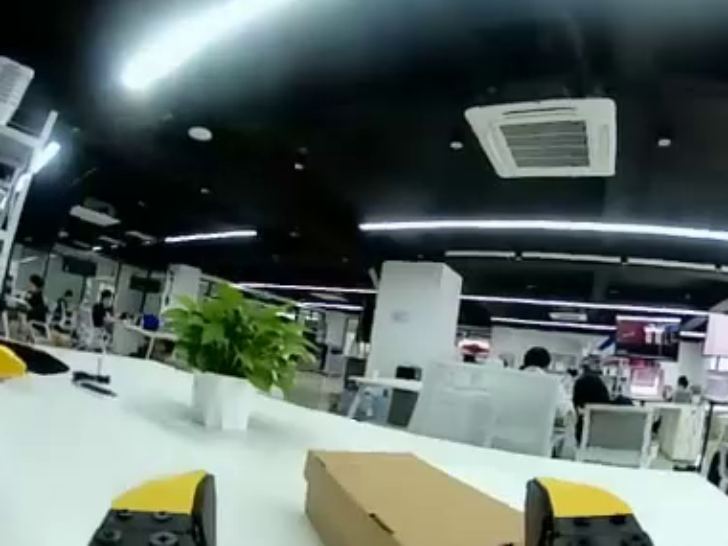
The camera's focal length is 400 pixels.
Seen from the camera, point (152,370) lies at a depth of 145 centimeters.
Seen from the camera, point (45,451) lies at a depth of 40 centimeters.
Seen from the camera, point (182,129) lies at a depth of 320 centimeters.
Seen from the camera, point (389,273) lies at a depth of 557 centimeters.
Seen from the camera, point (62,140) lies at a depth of 324 centimeters.
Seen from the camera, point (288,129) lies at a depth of 313 centimeters.
